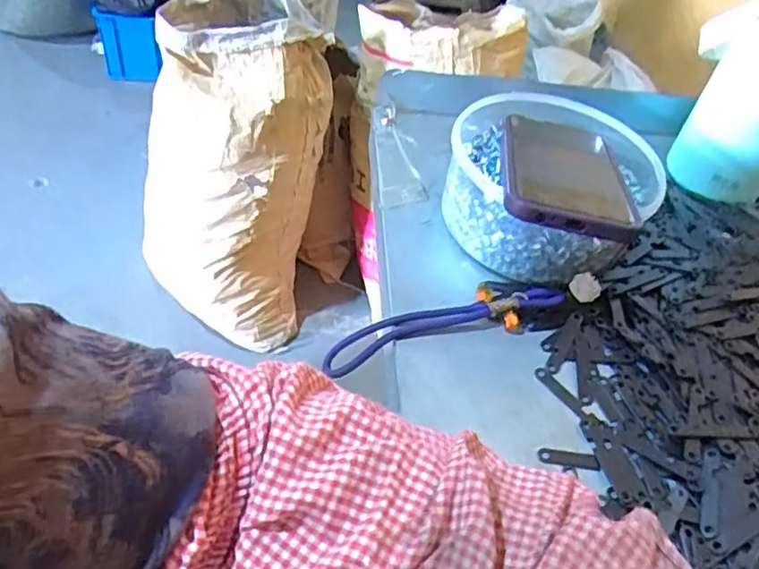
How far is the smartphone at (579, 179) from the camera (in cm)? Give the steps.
Opposite edges: (502, 173), (634, 202)
Physical size parallel to the image plane ≈ 9.1 cm
Apparent size = √((634 - 502)² + (202 - 173)²) = 135 px
Focal length ≈ 650 px
Depth = focal length × physical size / apparent size = 650 × 9.1 / 135 = 43.8 cm
